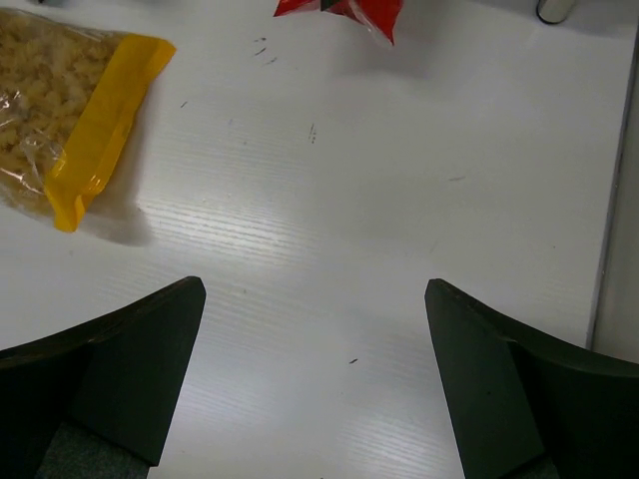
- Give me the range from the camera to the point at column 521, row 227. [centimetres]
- About 29.6 cm
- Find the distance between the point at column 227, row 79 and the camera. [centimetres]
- About 33.5 cm
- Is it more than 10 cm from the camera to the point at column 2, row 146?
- Yes
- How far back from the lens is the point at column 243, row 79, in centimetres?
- About 33.3 cm
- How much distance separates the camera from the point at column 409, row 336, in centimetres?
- About 29.7 cm
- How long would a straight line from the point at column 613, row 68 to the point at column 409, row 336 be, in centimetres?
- About 26.0 cm
